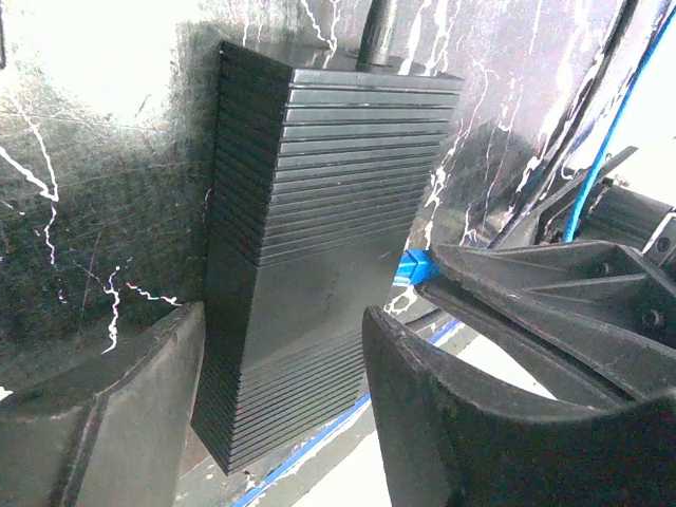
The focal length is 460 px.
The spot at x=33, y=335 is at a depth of 0.107 meters.
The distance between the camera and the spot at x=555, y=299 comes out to 0.183 meters.
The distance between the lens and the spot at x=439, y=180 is 0.227 meters.
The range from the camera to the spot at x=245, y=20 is 0.111 meters.
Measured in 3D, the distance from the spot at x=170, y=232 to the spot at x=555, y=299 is 0.144 meters.
